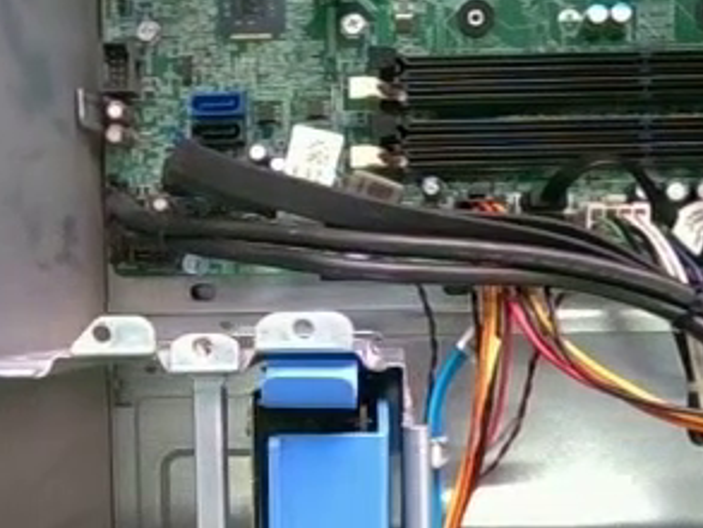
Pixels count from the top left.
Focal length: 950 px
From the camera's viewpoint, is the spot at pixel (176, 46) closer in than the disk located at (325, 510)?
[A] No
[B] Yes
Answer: A
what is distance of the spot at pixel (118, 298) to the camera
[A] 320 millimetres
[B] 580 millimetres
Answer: A
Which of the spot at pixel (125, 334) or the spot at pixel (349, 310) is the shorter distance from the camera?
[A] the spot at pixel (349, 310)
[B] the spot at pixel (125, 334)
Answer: B
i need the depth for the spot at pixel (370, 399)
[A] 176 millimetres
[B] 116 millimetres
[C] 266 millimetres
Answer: A
